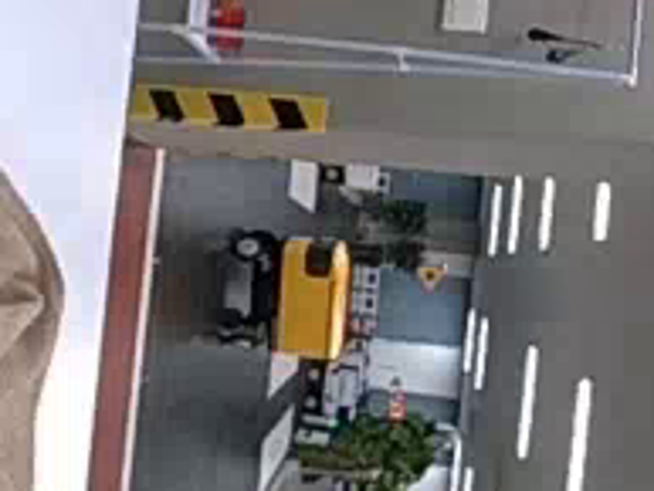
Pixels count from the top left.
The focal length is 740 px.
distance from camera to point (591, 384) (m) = 6.28
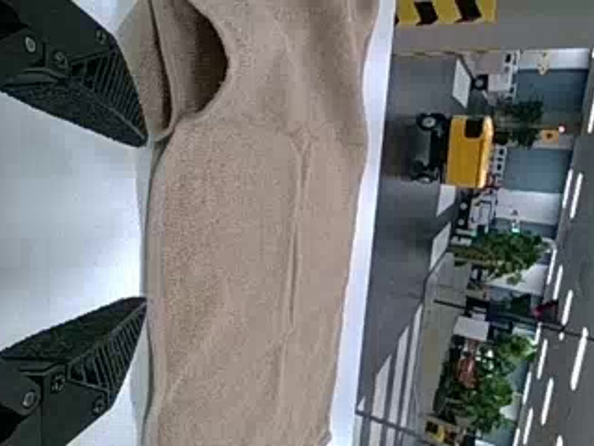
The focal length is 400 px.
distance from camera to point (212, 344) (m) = 0.29
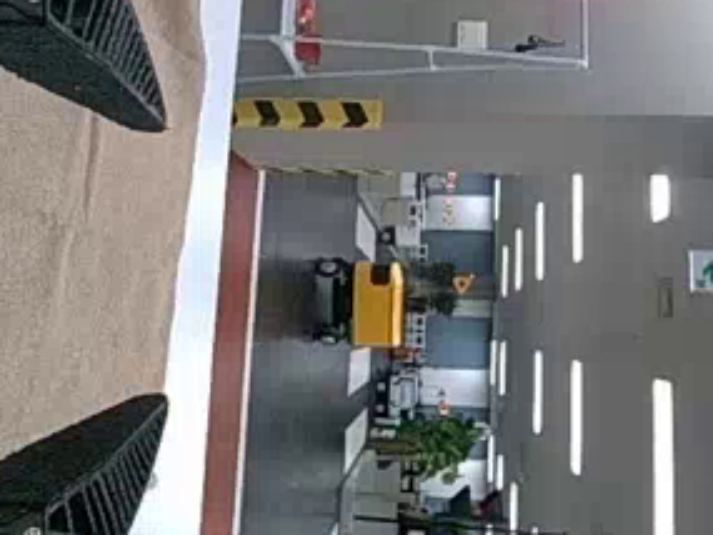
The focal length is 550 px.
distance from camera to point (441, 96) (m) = 2.23
